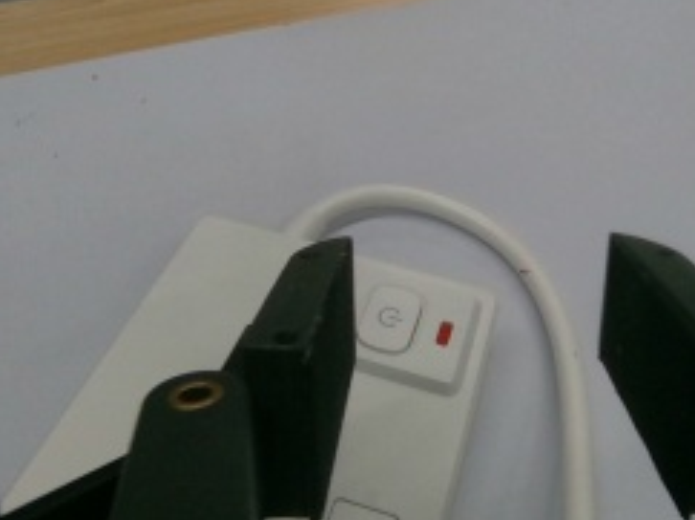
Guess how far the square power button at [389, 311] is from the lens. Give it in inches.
roughly 6.1in
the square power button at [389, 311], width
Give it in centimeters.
roughly 1.3cm
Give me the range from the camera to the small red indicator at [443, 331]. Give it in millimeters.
roughly 153mm
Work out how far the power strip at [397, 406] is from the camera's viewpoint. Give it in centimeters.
roughly 14.2cm
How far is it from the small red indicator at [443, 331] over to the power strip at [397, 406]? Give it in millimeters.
roughly 22mm
